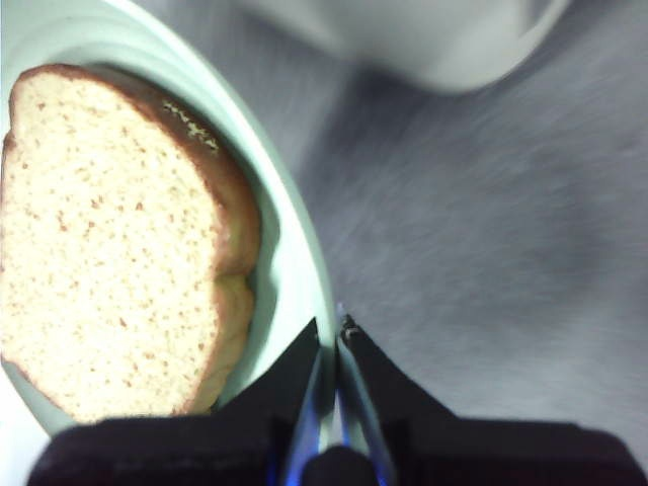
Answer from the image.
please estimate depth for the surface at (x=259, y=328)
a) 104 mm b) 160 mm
b)
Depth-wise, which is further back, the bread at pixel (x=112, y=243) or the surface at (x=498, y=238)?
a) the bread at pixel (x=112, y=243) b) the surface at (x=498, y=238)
b)
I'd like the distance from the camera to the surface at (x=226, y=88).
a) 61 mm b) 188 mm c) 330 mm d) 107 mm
d)
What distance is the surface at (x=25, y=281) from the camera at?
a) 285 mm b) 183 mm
b)
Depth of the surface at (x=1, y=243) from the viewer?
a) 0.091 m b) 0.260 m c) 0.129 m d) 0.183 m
d)
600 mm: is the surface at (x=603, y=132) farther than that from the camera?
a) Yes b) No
b)
